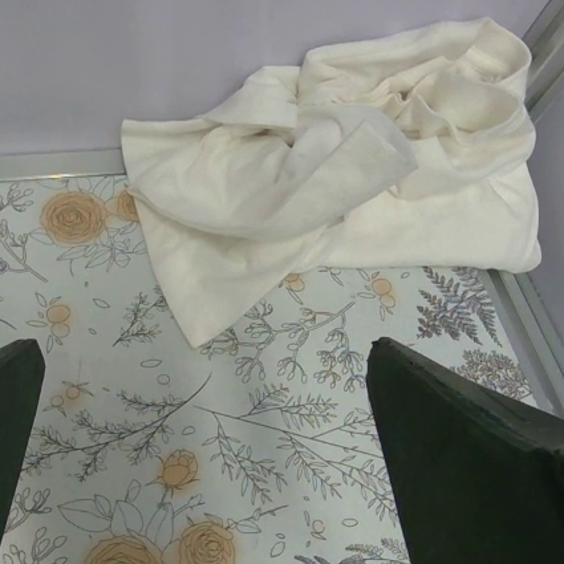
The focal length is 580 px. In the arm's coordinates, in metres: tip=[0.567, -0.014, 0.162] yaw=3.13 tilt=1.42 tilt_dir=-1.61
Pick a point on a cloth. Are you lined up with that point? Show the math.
Cloth: pixel (349, 169)
Spot straight below the gripper: (164, 480)
Gap right in the image ~ 0.077 m
Gap up in the image ~ 0.122 m
Image right, in the arm's axes = (cos(yaw), sin(yaw)) = (cos(3.13), sin(3.13)) = (-1.000, 0.012)
Image up, in the arm's axes = (-sin(yaw), cos(yaw)) = (-0.012, -1.000)
Move = gap right * image right + gap up * image up = 0.077 * (-1.000, 0.012) + 0.122 * (-0.012, -1.000) = (-0.078, -0.121) m
Goal = tip + move = (0.567, -0.014) + (-0.078, -0.121) = (0.489, -0.135) m
Distance to move = sqrt((-0.078)**2 + (-0.121)**2) = 0.144 m
Lined up (within 0.02 m)? 0.144 >= 0.02, so no
